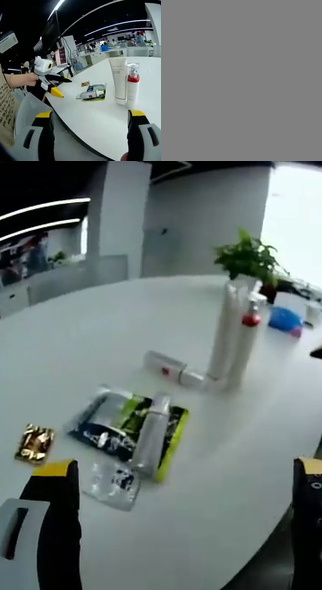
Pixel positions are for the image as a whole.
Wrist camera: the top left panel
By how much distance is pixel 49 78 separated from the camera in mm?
311

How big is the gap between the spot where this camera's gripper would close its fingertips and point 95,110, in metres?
0.166

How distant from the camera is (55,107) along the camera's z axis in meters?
0.381

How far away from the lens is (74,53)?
3.902 m

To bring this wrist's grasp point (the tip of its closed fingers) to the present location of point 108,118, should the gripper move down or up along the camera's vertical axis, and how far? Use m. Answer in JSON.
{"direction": "down", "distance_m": 0.083}

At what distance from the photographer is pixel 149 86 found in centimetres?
23.4

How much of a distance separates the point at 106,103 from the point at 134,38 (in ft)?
16.299

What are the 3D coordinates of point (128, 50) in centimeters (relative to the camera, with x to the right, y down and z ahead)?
(84.0, -54.5, 97.5)

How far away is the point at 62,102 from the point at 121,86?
0.342m

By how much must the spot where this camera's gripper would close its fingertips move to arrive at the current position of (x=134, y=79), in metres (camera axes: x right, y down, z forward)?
(0.120, -0.057, 0.028)

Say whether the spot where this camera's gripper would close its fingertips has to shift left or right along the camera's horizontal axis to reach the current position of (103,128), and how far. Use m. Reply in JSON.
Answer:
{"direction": "right", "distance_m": 0.042}

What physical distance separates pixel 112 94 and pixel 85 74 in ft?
1.508

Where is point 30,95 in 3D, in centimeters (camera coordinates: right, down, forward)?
(-25.8, 7.4, 29.1)

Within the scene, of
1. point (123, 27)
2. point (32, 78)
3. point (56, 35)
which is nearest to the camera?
point (32, 78)

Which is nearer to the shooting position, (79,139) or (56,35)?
(79,139)

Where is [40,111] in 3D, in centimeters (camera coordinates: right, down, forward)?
(-19.2, 14.0, 27.0)

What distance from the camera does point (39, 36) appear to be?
2.582 m

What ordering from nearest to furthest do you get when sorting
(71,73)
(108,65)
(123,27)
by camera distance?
(108,65), (71,73), (123,27)

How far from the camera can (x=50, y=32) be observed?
599 millimetres

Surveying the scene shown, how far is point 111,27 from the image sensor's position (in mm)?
3739

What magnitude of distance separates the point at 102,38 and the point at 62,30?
3101 mm

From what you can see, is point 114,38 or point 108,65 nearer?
point 108,65

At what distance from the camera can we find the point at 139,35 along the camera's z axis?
2.154 metres

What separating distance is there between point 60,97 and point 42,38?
3.519 feet

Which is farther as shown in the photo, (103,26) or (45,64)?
(103,26)

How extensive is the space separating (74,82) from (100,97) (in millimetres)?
357

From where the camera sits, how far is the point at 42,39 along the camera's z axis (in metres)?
0.844
